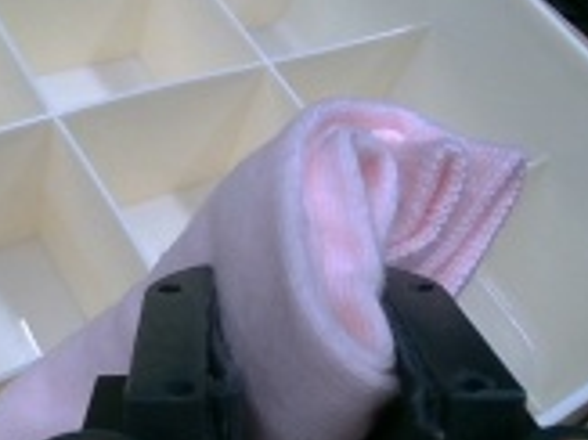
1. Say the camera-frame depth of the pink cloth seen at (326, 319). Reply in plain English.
Its depth is about 8.6 cm.
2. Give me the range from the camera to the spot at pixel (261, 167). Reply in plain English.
9.9 cm.
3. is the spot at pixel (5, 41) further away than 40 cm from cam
no
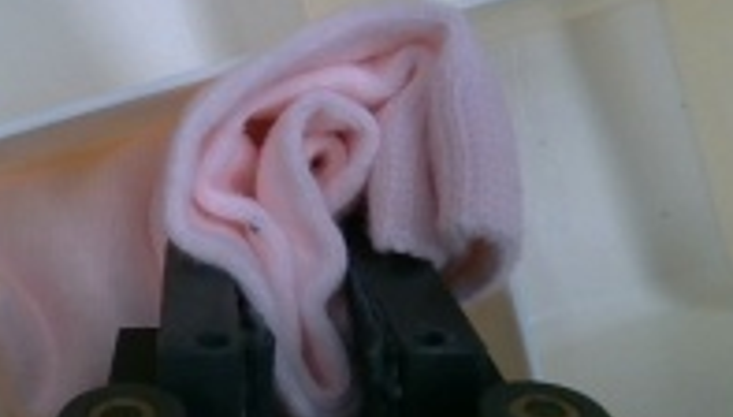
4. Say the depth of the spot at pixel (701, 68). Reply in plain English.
Its depth is about 15.9 cm.
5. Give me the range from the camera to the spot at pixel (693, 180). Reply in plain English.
16.0 cm.
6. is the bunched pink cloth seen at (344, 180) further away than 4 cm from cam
yes
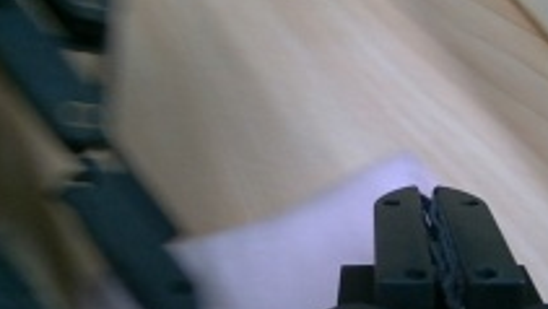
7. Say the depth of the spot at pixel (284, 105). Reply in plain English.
Its depth is about 18.4 cm.
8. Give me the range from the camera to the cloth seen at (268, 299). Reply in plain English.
14.5 cm.
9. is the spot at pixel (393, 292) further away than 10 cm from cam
no
